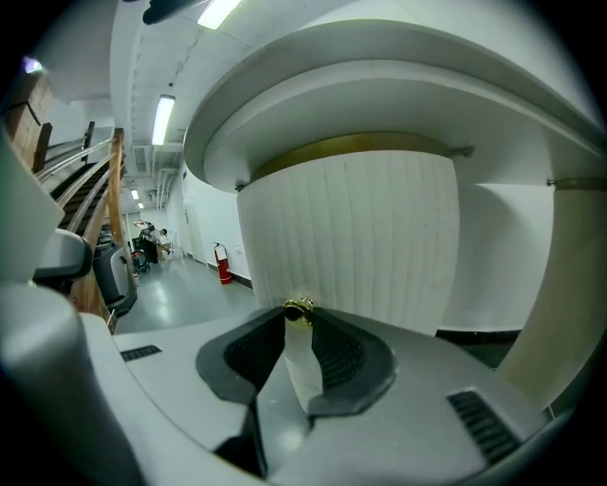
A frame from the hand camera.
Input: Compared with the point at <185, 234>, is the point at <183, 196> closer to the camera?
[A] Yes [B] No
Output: A
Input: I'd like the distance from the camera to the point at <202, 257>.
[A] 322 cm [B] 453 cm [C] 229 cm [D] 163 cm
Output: C
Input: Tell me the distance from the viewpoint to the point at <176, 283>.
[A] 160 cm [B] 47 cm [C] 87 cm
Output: A
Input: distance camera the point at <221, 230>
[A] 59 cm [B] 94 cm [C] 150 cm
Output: C
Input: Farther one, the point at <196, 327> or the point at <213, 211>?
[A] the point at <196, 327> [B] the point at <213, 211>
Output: B
